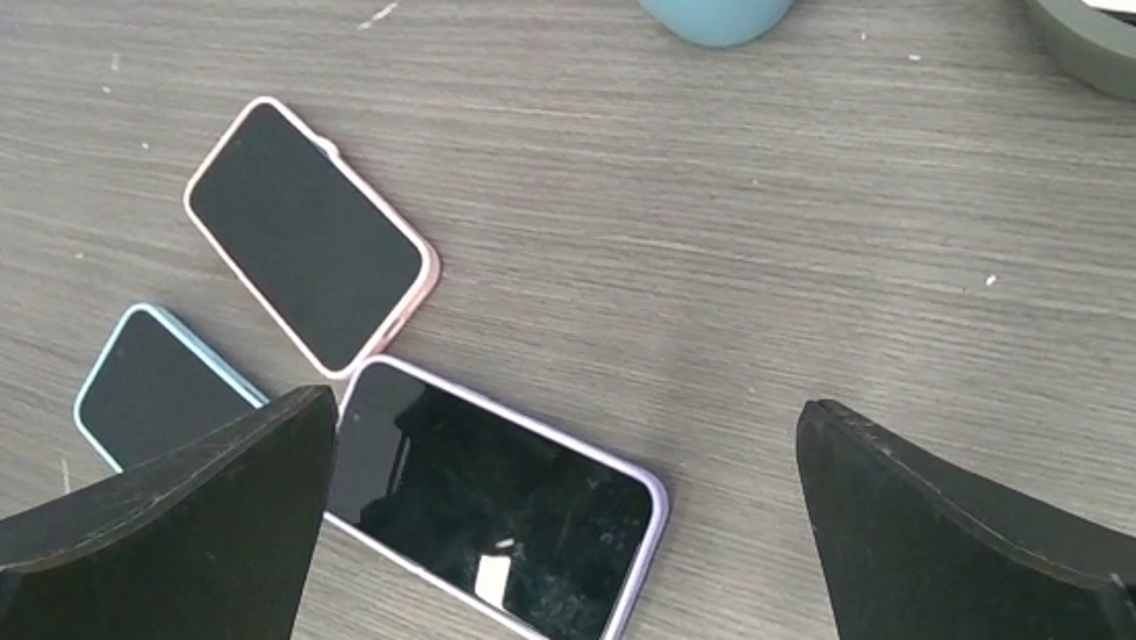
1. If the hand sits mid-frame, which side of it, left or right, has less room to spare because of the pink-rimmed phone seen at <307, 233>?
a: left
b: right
a
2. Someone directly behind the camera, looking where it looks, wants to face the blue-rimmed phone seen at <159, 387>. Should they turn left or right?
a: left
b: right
a
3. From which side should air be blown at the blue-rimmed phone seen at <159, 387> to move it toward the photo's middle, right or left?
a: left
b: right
a
